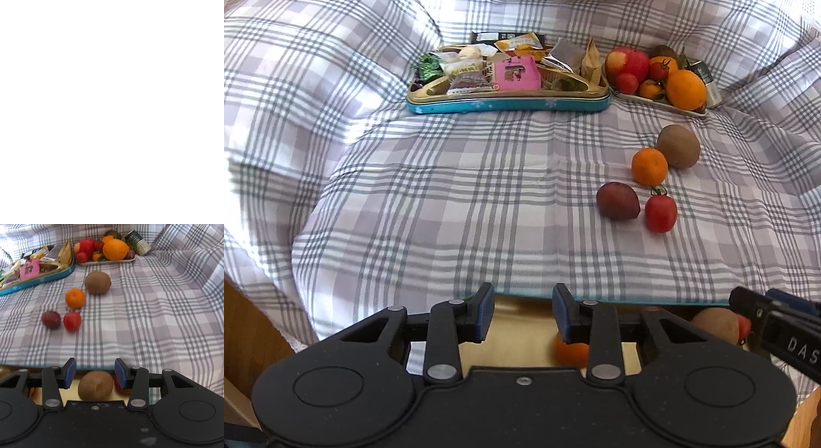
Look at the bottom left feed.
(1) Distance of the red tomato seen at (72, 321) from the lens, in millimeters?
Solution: It's 257 millimeters away.
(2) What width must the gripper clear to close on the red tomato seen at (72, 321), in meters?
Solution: 0.034 meters or so.
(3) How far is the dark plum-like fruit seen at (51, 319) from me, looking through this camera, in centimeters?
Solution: That's 26.6 centimeters.
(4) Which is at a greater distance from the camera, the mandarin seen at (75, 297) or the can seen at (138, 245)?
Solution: That would be the can.
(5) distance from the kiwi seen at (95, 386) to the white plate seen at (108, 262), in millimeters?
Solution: roughly 351 millimeters
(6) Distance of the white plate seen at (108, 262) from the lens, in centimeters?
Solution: Depth: 40.5 centimeters.
